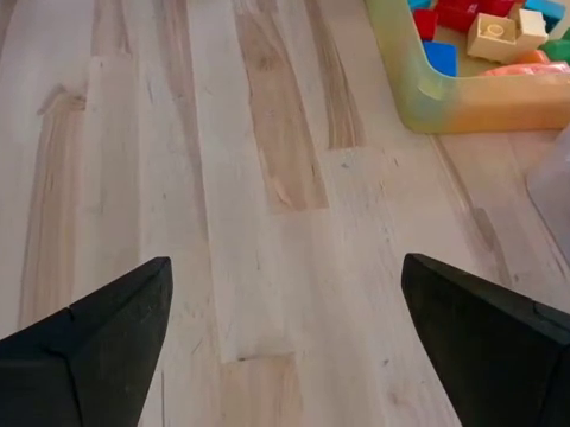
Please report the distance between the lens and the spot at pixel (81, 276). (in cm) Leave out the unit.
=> 24.4
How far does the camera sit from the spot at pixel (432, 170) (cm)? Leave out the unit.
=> 29.9
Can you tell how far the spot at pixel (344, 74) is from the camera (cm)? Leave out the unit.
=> 33.9
